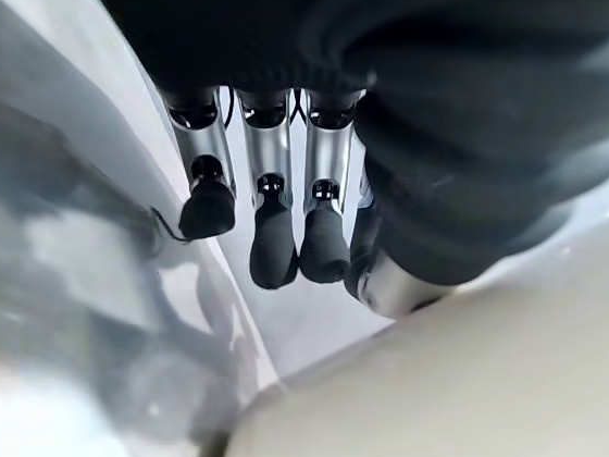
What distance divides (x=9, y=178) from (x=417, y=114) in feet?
0.278

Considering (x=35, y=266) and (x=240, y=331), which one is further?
(x=240, y=331)

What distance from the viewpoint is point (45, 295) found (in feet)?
0.222

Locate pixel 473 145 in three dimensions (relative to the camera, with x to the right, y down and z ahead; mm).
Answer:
(29, -14, 59)

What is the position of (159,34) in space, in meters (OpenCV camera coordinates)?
(-0.029, -0.039, 0.070)

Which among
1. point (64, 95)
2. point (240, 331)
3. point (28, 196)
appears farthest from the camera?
point (240, 331)

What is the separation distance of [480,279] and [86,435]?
0.319ft

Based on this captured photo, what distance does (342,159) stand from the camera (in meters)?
0.134

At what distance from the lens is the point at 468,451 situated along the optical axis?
0.223ft

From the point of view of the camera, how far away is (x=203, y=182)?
0.135 metres

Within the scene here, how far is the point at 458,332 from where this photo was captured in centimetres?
8.6

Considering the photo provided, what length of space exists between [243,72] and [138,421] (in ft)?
0.268

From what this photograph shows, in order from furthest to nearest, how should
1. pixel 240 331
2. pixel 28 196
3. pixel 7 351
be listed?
pixel 240 331
pixel 28 196
pixel 7 351

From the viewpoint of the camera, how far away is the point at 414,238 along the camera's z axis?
0.282 feet

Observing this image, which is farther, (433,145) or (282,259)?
(282,259)

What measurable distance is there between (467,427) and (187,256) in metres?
0.113

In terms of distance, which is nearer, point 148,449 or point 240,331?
point 148,449

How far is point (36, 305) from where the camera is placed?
6.5cm

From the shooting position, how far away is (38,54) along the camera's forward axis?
104 mm

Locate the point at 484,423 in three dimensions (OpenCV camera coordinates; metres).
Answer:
(0.038, 0.041, 0.069)

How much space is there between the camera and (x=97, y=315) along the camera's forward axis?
79 millimetres

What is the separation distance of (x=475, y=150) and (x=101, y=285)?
0.089m
